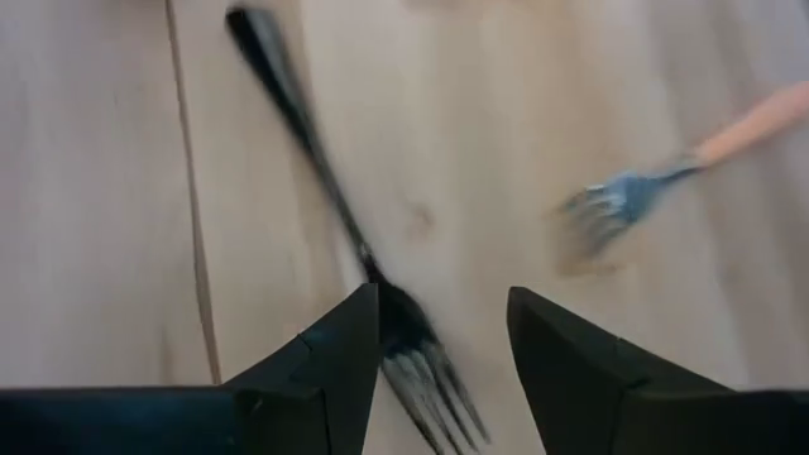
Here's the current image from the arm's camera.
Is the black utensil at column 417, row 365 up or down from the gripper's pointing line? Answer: Move down.
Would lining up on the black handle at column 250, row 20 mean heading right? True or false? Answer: false
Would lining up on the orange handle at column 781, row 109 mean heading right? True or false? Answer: true
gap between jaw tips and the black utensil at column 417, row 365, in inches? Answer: It's 1.8 inches.
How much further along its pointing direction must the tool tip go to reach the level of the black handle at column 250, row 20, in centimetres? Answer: It's 7.1 centimetres.
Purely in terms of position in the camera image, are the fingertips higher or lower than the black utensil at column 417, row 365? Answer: The fingertips are higher in the camera image.
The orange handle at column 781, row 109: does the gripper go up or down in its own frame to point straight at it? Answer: Move up.
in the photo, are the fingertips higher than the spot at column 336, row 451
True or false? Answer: True.
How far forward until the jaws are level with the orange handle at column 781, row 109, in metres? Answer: 0.130 metres.
